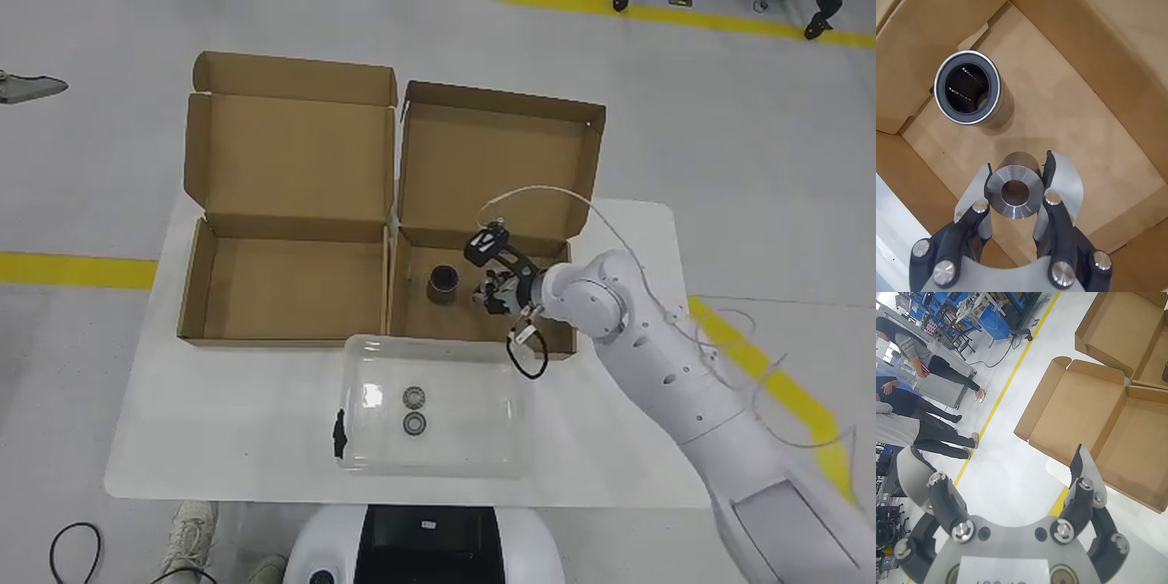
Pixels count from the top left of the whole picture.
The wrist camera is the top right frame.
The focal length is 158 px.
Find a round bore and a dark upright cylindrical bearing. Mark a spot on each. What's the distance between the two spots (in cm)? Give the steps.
Round bore: pixel (1014, 194), depth ≈ 10.3 cm
Dark upright cylindrical bearing: pixel (968, 88), depth ≈ 13.2 cm
Gap across the image ≈ 9.2 cm
Depth gap = 13.2 - 10.3 = 2.9 cm
Total distance = √(gap across the image² + depth gap²) = √(9.2² + 2.9²) = 9.6 cm
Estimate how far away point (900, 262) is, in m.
0.25
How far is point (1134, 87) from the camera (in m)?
0.11
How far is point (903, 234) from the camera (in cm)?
24.0
